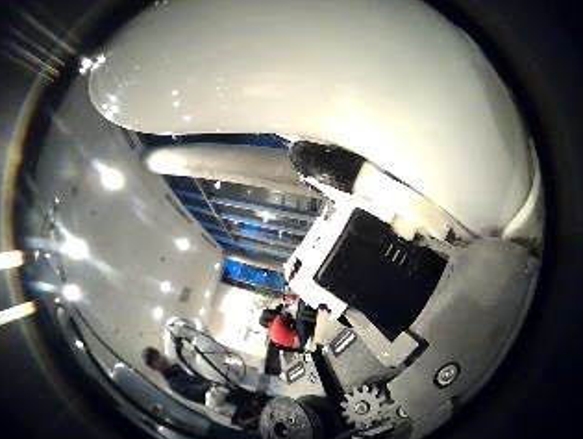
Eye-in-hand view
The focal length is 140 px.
### Quick one: depth of the surface at column 224, row 158 in meters?
Approx. 1.70 metres

### Quick one: depth of the surface at column 226, row 325 in meters?
Approx. 4.68 metres

### Quick one: depth of the surface at column 208, row 215 in meters?
Approx. 4.72 metres

### Quick one: depth of the surface at column 187, row 260 in meters?
Approx. 3.96 metres

### Quick one: depth of the surface at column 247, row 336 in meters?
Approx. 4.52 metres

### Quick one: depth of the surface at column 178, row 273 in meters?
Approx. 3.50 metres

### Please report the distance between the lens and the surface at column 267, row 175. (in meters)
Approx. 1.78 metres

